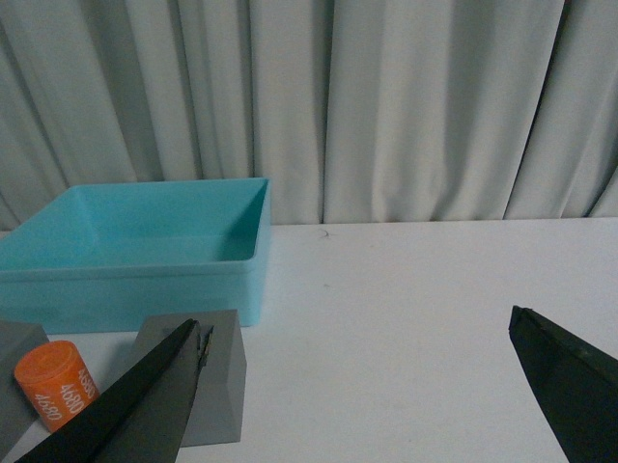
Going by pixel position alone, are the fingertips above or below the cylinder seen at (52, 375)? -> The fingertips appear above the cylinder seen at (52, 375) in the photo.
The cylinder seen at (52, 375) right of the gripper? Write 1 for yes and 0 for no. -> 0
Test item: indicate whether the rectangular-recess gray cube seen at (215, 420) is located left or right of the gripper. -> Going by the photo, left.
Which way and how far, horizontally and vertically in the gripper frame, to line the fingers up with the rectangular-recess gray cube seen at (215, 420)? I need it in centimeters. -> Shift 8.8 centimeters left and 23.0 centimeters down.
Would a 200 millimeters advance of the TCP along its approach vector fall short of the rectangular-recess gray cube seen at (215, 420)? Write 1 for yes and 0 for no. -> 0
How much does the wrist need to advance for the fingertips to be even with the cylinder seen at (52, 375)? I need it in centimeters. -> It's 13.8 centimeters.
